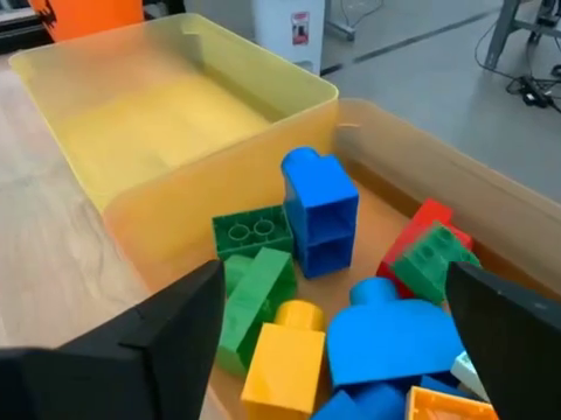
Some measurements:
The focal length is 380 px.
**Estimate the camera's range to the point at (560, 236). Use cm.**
About 19 centimeters

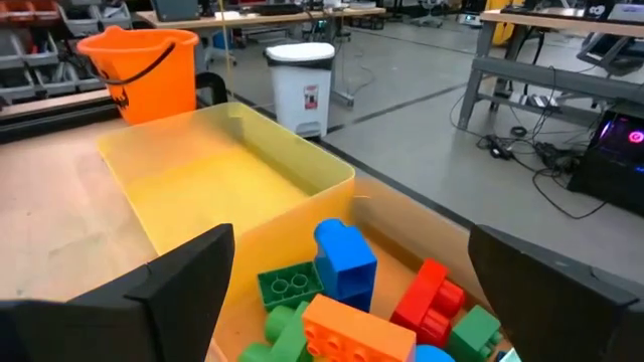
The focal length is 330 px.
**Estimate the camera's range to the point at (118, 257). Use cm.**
About 31 centimeters

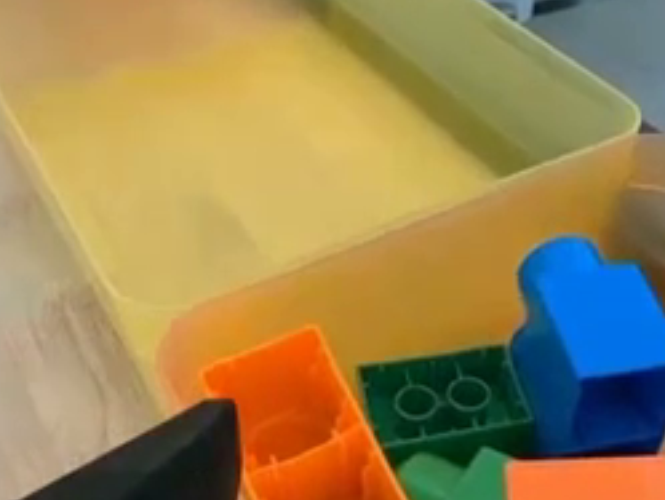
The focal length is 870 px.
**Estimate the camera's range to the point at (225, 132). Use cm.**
About 41 centimeters

